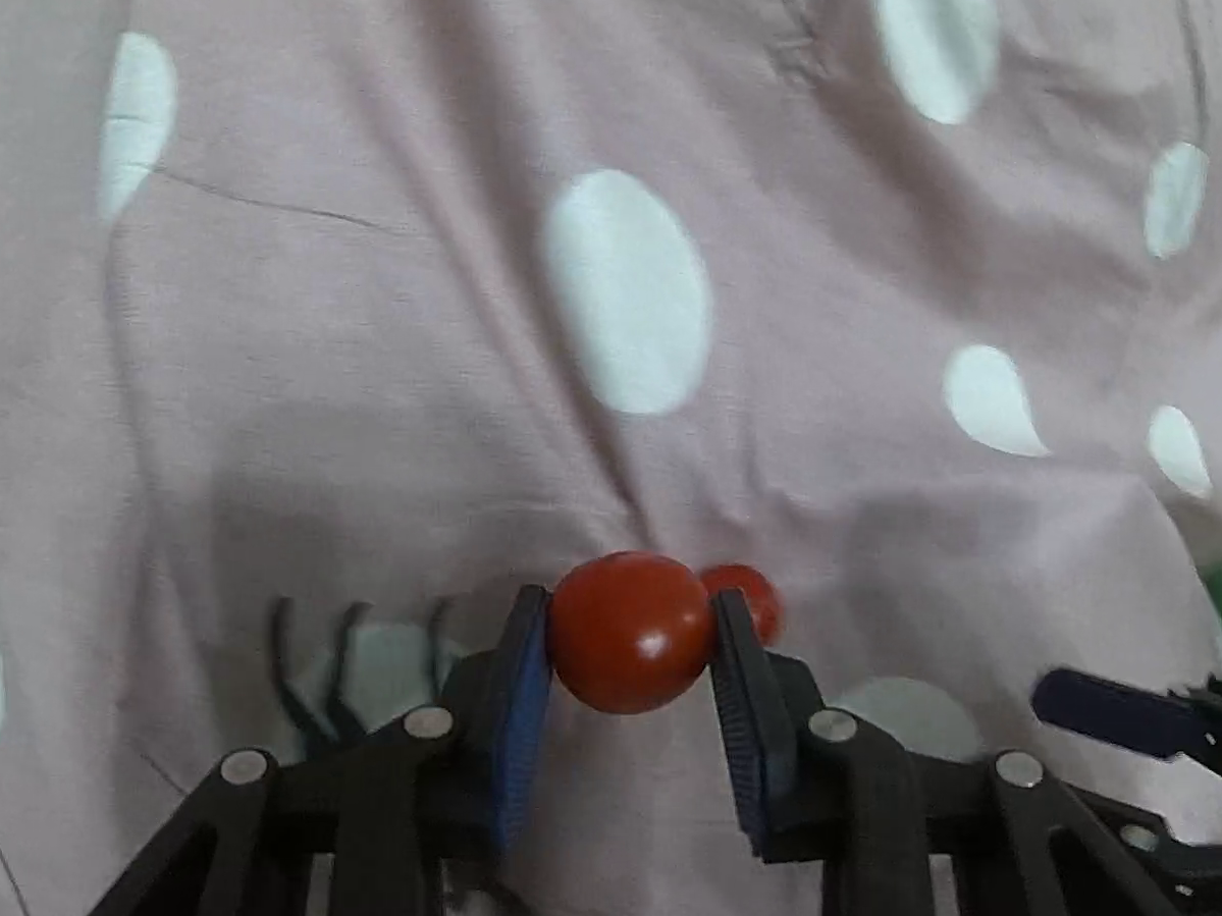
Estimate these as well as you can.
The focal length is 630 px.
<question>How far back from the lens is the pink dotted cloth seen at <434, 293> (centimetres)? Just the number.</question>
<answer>16</answer>
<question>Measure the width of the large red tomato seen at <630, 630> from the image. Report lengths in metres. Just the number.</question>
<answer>0.03</answer>
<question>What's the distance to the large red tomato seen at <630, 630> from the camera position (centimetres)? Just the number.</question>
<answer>10</answer>
